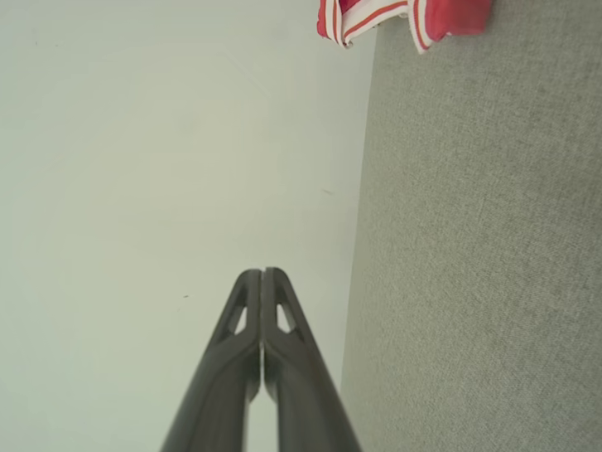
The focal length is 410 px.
The distance from the camera to the point at x=503, y=127 comes out to 0.209 m.
From the lens, the point at x=449, y=80 is about 0.263 m away.
Of the point at x=143, y=355 and the point at x=132, y=76, the one in front from the camera's view is the point at x=132, y=76.
The point at x=84, y=70 is farther from the camera than the point at x=592, y=238 by 0.341 m.
The camera depth at the point at x=589, y=284 is 0.157 m.
